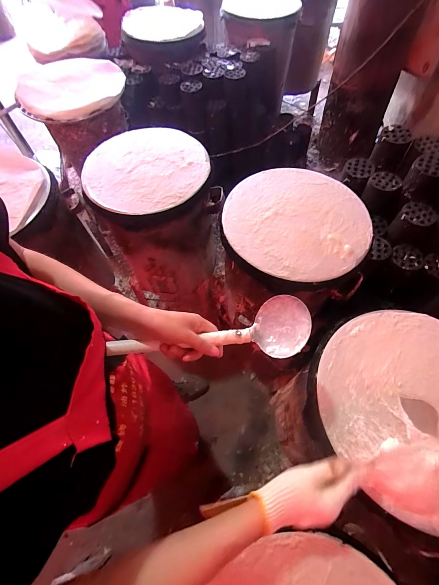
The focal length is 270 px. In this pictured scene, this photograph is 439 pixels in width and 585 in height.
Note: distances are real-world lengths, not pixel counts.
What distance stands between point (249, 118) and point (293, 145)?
15.79 inches

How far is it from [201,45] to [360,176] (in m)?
1.091

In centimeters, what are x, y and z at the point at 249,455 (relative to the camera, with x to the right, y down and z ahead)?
(12.9, 70.9, 118.2)

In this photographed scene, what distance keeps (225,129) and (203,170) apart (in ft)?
2.152

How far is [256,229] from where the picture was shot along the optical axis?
0.688 m

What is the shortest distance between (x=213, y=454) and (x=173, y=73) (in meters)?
1.748

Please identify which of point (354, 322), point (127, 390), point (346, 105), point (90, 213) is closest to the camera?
point (127, 390)

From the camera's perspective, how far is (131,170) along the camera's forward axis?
2.644 ft

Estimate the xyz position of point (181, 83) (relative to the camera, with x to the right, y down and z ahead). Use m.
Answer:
(-0.167, -0.926, 1.202)

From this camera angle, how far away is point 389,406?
19.57 inches

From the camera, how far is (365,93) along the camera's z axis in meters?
1.497

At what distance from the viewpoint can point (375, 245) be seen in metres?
0.896

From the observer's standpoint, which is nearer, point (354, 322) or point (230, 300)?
point (354, 322)

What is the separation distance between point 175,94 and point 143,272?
875mm

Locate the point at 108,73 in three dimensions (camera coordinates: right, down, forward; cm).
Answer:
(-41.7, -82.7, 102.5)

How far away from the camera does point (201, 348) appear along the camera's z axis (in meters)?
0.409

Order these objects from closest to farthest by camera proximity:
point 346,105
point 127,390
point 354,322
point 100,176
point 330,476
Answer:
1. point 330,476
2. point 127,390
3. point 354,322
4. point 100,176
5. point 346,105

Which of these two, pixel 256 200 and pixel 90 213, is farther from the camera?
pixel 90 213

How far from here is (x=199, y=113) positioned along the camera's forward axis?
128.0 cm

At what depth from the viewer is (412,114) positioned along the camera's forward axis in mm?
1736

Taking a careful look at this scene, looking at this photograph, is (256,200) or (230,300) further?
(230,300)

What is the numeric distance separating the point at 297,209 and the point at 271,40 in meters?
1.170

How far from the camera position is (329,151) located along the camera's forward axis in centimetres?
190.0
